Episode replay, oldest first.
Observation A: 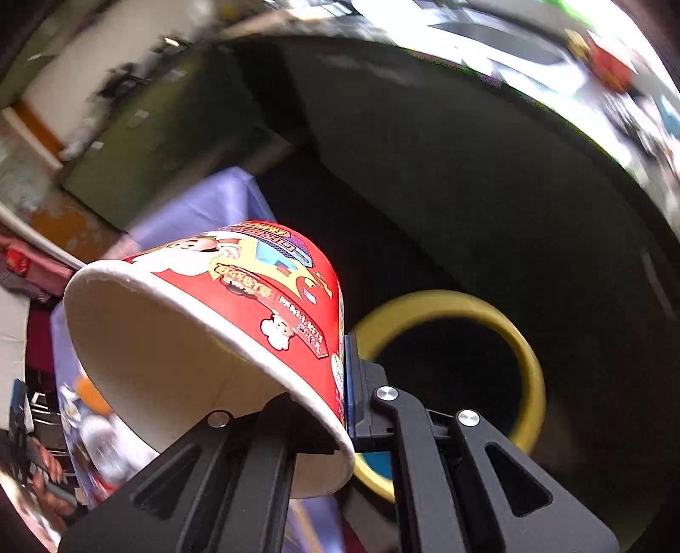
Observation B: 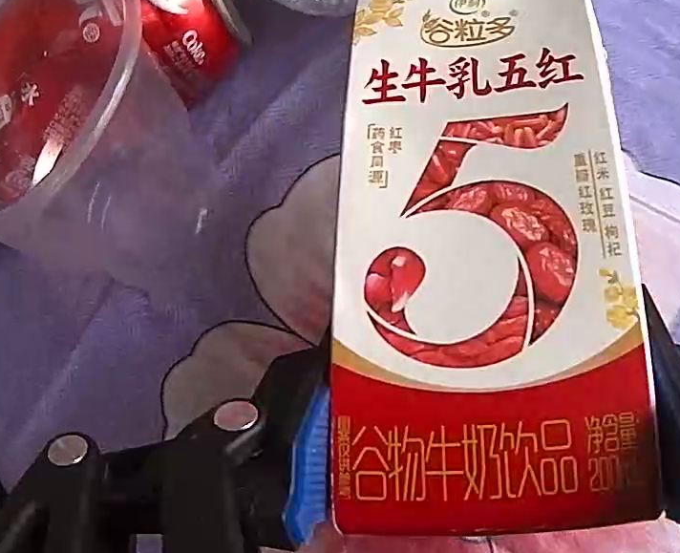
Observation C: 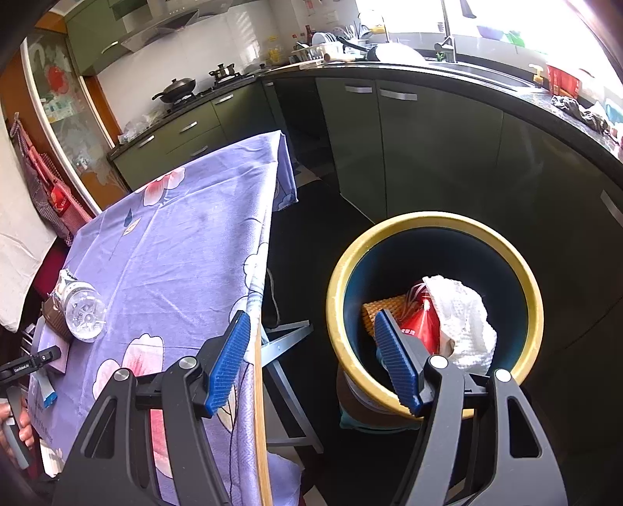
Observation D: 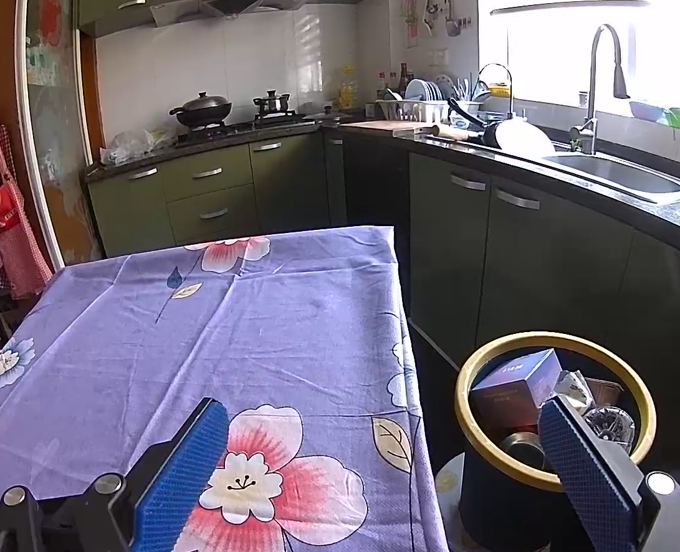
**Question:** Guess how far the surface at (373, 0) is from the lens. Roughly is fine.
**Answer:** 1.96 metres from the camera.

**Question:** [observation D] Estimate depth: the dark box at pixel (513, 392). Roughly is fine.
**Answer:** Its depth is about 0.35 metres.

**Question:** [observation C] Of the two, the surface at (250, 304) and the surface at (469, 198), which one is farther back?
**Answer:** The more distant is the surface at (469, 198).

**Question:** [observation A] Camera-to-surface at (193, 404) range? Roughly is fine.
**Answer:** The camera is 0.13 metres from the surface at (193, 404).

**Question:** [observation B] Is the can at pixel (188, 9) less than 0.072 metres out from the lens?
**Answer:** Nope.

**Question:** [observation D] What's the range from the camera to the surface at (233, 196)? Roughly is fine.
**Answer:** Around 1.93 metres.

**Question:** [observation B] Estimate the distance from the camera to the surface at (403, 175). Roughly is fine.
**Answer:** 0.10 metres, roughly.

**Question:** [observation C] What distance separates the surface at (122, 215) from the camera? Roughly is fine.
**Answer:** Approximately 0.41 metres.

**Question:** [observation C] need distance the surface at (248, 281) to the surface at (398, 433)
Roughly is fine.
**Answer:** Roughly 0.74 metres in a straight line.

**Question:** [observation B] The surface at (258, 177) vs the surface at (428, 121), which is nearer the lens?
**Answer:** The nearer one is the surface at (428, 121).

